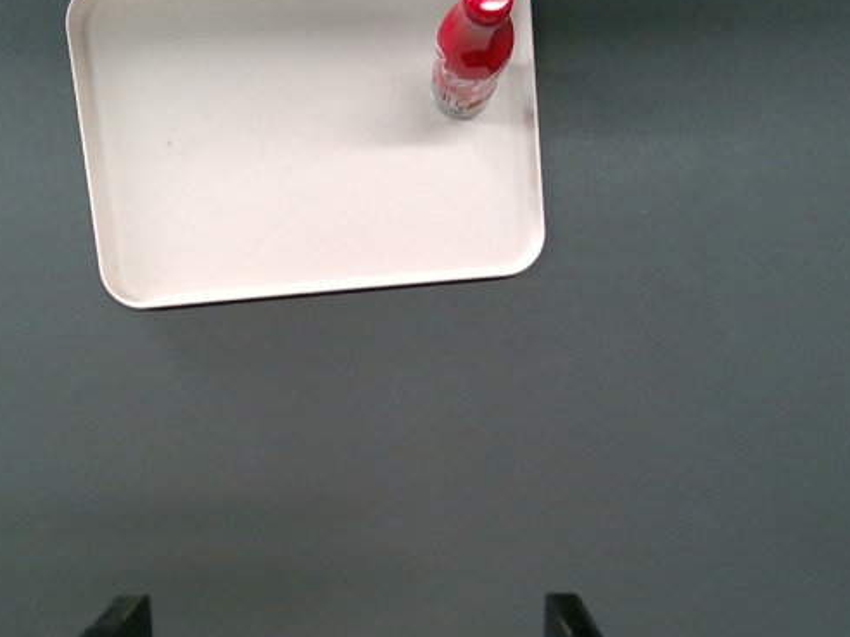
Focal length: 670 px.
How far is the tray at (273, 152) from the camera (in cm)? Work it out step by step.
True span ≈ 37.7 cm
Edge pixels: (83, 146), (534, 106)
Span in the image = √((534 − 83)² + (146 − 106)²) = 453 px
Distance from the camera = focal length × true span ÷ span in the image = 670 × 37.7 ÷ 453 = 55.8 cm
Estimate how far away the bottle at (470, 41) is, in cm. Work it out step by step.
True span ≈ 4.8 cm
Edge pixels: (438, 33), (510, 51)
Span in the image = √((510 − 438)² + (51 − 33)²) = 74 px
Distance from the camera = focal length × true span ÷ span in the image = 670 × 4.8 ÷ 74 = 43.5 cm
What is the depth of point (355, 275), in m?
0.565
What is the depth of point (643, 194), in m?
0.557
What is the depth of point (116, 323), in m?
0.569
